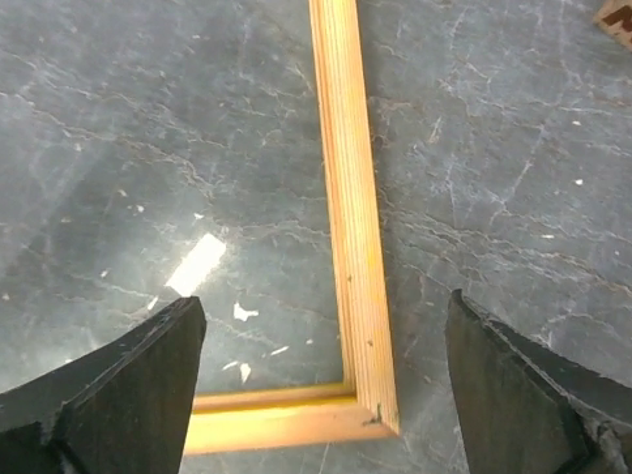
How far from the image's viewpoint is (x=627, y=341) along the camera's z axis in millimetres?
231

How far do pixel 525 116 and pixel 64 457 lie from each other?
0.742ft

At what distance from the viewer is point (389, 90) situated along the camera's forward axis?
0.249 metres

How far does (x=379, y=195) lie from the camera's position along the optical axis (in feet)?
0.802

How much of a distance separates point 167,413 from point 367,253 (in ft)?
0.404

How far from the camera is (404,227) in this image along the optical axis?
242 millimetres

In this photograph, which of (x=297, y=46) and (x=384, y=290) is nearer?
(x=384, y=290)

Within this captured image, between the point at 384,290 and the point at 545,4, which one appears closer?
the point at 384,290

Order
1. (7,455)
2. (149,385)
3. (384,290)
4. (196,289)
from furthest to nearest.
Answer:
(196,289) → (384,290) → (149,385) → (7,455)

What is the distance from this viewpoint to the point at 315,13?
0.815 ft

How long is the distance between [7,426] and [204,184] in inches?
7.44

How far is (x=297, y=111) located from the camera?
25.0 centimetres

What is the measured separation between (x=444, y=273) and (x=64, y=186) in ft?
0.563

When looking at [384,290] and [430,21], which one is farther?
[430,21]

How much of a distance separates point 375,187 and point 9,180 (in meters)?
0.164

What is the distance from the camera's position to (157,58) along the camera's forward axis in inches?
10.12

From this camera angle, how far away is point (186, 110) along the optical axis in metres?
0.254

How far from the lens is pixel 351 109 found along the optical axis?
9.16 inches

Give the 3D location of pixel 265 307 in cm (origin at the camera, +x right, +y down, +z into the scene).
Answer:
(-2.1, 3.0, 24.2)

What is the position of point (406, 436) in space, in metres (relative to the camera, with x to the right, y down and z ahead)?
(0.038, 0.083, 0.233)

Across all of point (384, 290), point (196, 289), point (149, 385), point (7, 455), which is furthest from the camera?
point (196, 289)

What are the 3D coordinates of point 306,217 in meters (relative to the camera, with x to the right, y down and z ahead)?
(-0.004, -0.008, 0.245)

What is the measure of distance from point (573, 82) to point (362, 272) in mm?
126
